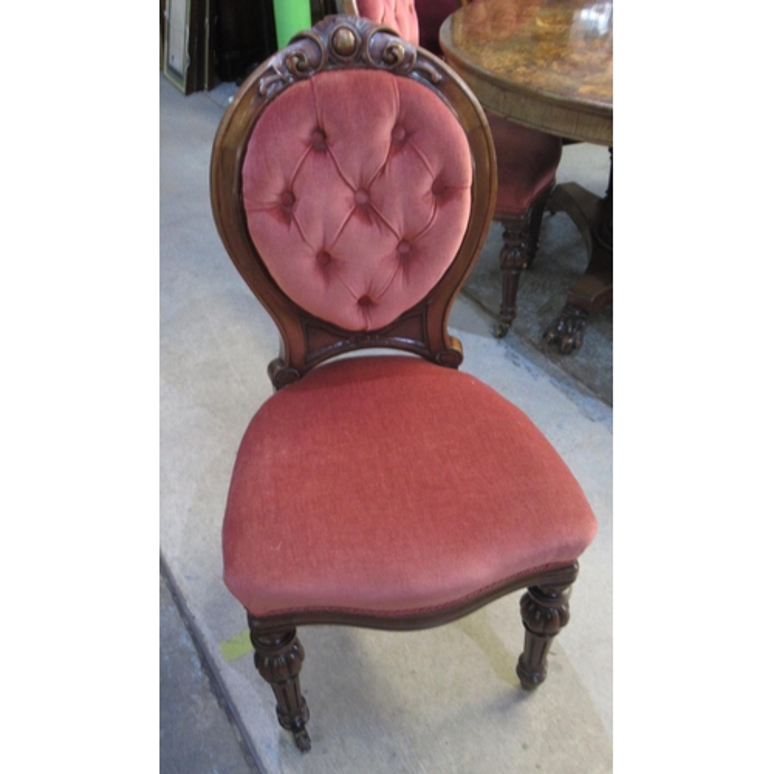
the claw foot at [567, 330] camera distance: 2.13 metres
the seat cushion at [393, 493] distance to camera: 1.24 metres
grip width for the claw foot at [567, 330]: 0.09 metres
